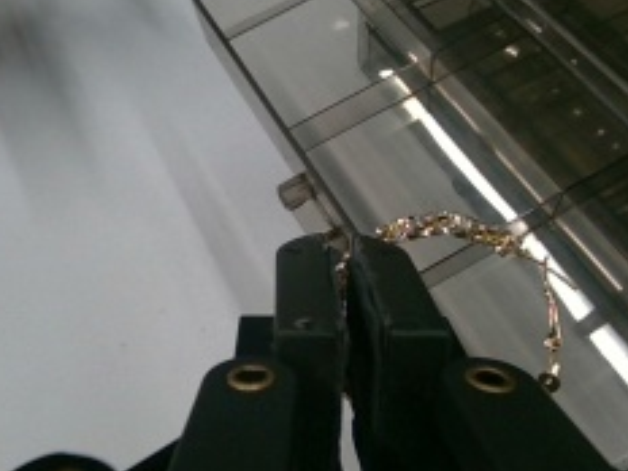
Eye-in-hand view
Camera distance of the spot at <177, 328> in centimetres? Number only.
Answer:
26.8
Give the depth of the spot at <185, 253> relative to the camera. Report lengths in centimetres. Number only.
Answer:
28.7
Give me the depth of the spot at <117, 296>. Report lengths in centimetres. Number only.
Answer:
27.8
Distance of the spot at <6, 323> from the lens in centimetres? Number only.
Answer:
27.4
